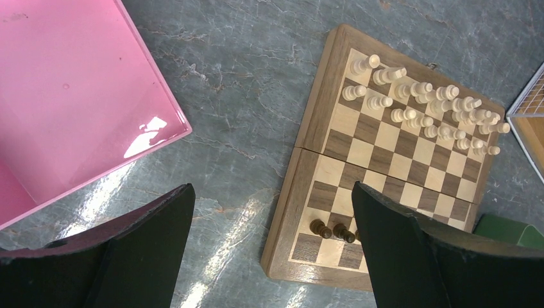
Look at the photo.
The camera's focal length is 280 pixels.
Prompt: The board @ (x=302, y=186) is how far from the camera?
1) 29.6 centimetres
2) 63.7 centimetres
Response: 1

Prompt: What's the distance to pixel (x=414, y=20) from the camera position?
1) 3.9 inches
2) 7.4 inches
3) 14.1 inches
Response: 3

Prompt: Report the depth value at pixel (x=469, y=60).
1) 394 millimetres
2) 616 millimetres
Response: 1

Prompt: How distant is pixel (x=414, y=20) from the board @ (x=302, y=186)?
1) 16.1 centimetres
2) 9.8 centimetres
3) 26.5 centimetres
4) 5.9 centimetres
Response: 3

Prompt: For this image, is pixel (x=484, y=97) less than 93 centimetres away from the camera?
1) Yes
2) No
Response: 1

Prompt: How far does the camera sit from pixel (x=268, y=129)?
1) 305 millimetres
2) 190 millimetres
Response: 1

